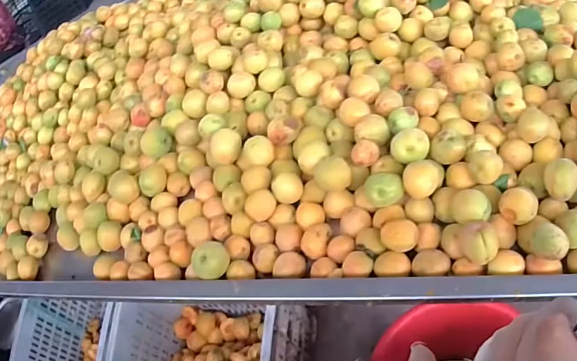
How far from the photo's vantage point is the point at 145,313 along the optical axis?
2.846 feet

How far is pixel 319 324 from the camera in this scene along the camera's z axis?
91.8cm

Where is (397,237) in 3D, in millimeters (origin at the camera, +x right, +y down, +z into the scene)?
(126, 65, 485)

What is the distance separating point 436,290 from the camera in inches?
17.33

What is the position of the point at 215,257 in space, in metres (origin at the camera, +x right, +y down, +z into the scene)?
(-0.096, 0.095, 0.554)

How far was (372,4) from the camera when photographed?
711mm

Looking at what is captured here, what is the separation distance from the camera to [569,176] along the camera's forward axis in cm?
44.1

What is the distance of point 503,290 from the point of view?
1.345 feet

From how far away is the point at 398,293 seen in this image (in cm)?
44.8

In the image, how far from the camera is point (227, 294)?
20.50 inches

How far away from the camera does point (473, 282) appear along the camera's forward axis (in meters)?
0.429
